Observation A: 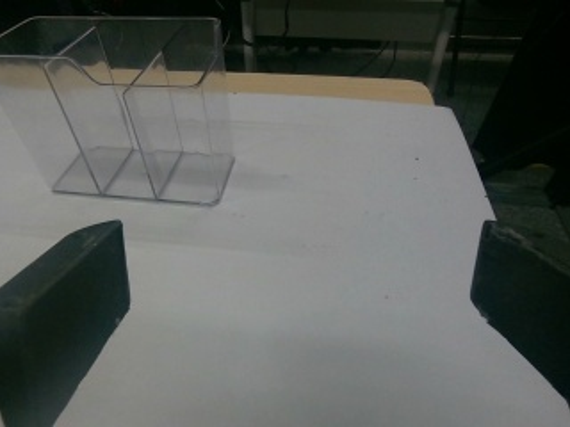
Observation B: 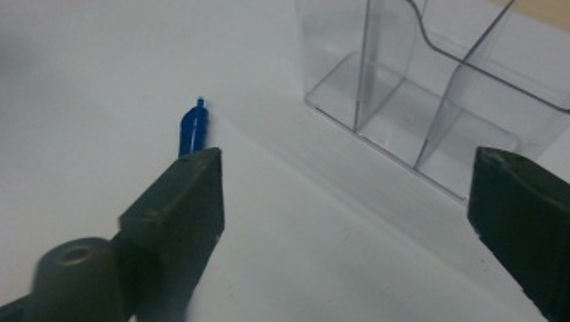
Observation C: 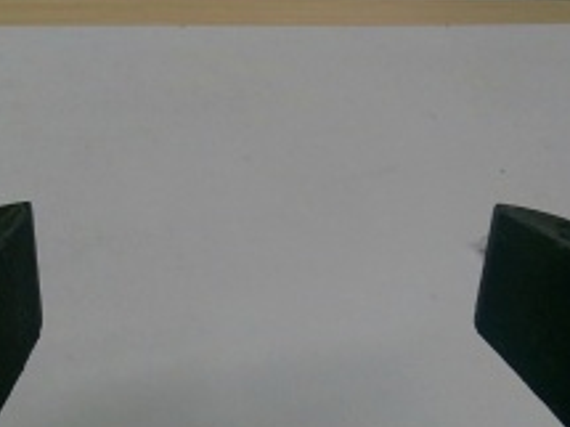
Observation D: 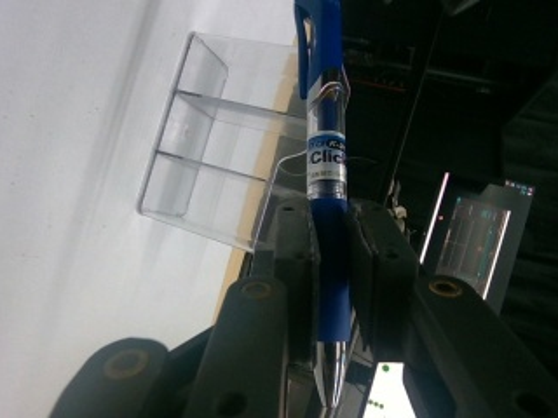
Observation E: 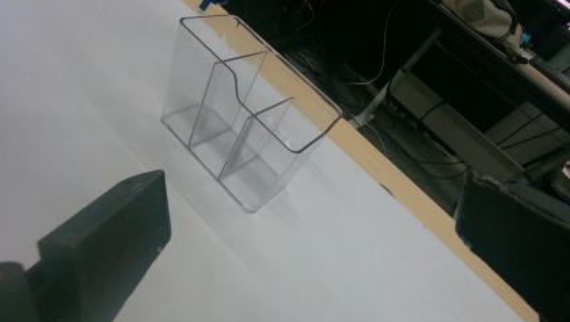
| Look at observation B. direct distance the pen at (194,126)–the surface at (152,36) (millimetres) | 102 |
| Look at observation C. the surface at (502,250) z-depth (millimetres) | 104 |
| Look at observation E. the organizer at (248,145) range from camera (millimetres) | 216 |
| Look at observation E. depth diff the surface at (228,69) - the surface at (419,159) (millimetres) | -1614 |
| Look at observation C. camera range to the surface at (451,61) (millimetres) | 401 |
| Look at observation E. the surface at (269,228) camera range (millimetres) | 256 |
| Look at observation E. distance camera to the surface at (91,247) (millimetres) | 58 |
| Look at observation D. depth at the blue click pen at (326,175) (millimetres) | 95 |
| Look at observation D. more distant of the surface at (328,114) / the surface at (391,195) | surface at (391,195) |
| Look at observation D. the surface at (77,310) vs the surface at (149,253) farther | surface at (149,253) |
